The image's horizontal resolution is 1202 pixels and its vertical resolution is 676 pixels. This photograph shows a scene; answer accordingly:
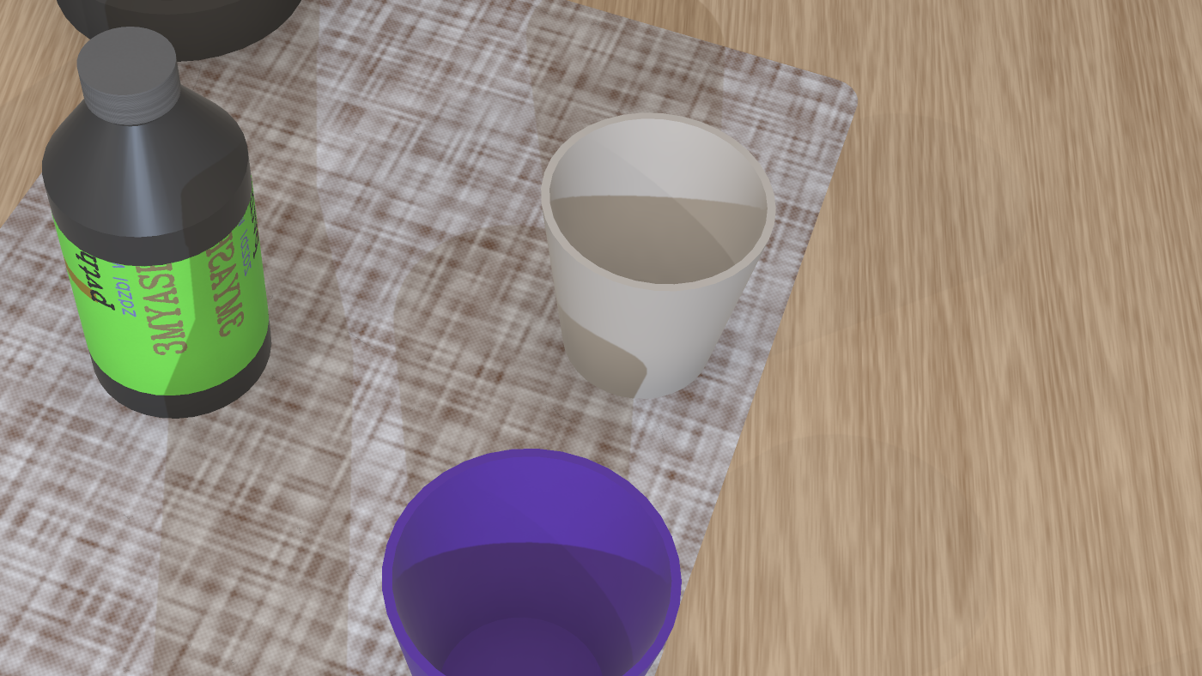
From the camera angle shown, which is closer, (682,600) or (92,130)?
(92,130)

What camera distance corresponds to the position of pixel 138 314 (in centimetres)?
59.0

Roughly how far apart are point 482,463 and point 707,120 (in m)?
0.264

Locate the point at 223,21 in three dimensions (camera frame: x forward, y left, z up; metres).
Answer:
(0.733, 0.158, 0.133)

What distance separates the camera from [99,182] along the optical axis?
1.815ft

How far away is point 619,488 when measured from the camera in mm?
539

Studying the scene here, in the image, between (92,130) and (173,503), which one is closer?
(92,130)

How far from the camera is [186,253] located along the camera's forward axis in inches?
22.48

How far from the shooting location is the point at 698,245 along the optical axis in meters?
0.669

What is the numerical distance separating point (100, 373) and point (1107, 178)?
0.423m

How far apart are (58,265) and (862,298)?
31.6cm

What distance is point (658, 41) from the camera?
0.779 meters

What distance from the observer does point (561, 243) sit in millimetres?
598

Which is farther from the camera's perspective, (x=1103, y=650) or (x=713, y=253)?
(x=713, y=253)

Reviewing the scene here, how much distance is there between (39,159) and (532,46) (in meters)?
0.214

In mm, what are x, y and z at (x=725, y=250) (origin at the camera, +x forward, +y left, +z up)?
(655, -47, 33)

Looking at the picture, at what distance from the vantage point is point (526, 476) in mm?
548
